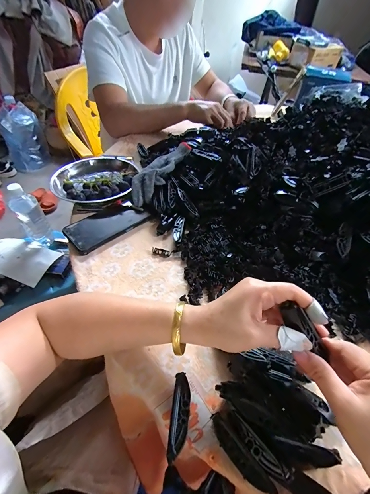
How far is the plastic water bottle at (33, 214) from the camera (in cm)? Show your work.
Opposite edges: (10, 184), (49, 245)
Real size across the view: about 20.8 cm
Size in pixels = sqrt((49 - 10)^2 + (245 - 184)^2) = 72 px
Focal length: about 250 px
Depth = focal length * real size / size in pixels = 250 * 20.8 / 72 = 72.2 cm
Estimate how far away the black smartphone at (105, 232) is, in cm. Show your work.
Opposite edges: (75, 249), (145, 211)
Real size across the view: about 14.9 cm
Size in pixels = sqrt((145 - 75)^2 + (249 - 211)^2) = 80 px
Depth = focal length * real size / size in pixels = 250 * 14.9 / 80 = 46.6 cm
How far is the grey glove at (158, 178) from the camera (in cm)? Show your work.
Opposite edges: (184, 142), (133, 204)
Real size across the view: about 16.6 cm
Size in pixels = sqrt((184 - 133)^2 + (204 - 142)^2) = 80 px
Depth = focal length * real size / size in pixels = 250 * 16.6 / 80 = 51.9 cm
